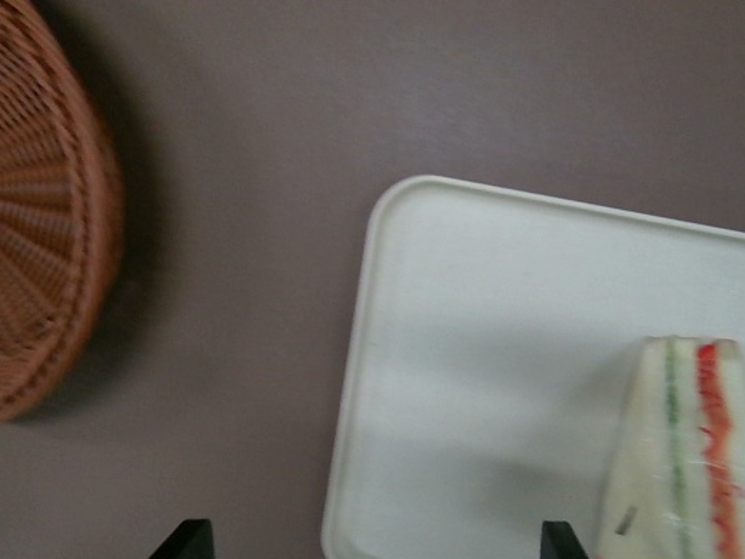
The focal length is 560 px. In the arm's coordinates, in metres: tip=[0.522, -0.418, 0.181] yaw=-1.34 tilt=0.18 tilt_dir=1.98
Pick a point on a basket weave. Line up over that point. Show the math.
Basket weave: pixel (42, 192)
Where the gripper would land: (453, 379)
Error right in the image ≈ -0.253 m
Error up in the image ≈ 0.114 m
Image right, in the arm's axes = (cos(yaw), sin(yaw)) = (cos(-1.34), sin(-1.34)) = (0.229, -0.973)
Image up, in the arm's axes = (-sin(yaw), cos(yaw)) = (0.973, 0.229)
Move = error right × image right + error up × image up = -0.253 × (0.229, -0.973) + 0.114 × (0.973, 0.229) = (0.053, 0.272) m
Goal = tip + move = (0.522, -0.418) + (0.053, 0.272) = (0.575, -0.146) m
Length of the move = √(0.053² + 0.272²) = 0.277 m
Lined up before moving (within 0.02 m)? 0.277 ≥ 0.02, so no
